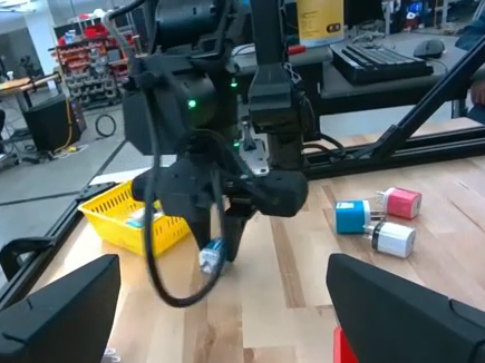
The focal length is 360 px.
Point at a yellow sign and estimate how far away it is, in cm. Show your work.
Pixel: (321, 18)
Edges: (298, 23), (343, 23)
Apparent size = 343 − 298 = 45 px
Actual size ≈ 10.6 cm
Distance = focal length × actual size / apparent size = 360 × 10.6 / 45 = 84.8 cm
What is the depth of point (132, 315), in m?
0.380
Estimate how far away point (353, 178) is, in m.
0.547
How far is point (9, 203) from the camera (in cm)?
329.8
